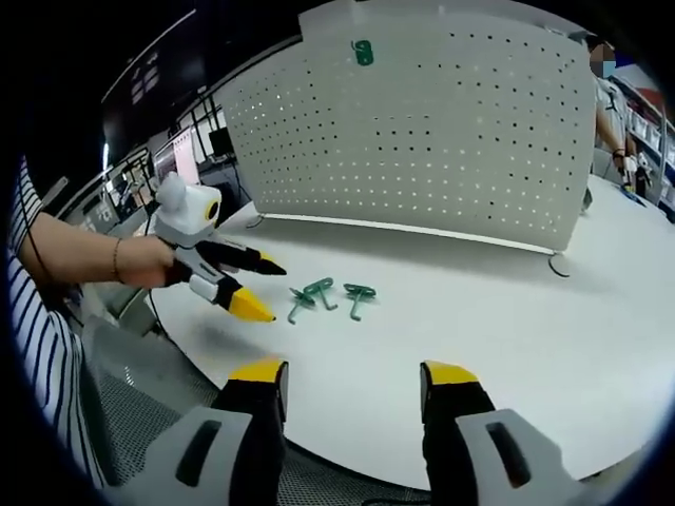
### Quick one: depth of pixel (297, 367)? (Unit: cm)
About 23.0 cm

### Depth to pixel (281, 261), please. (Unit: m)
About 0.394 m

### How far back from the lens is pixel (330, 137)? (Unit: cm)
About 34.1 cm

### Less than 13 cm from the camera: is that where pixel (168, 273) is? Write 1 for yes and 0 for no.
0

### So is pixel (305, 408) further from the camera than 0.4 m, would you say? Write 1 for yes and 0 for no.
0

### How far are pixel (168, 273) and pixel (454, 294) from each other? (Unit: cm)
About 36.8 cm

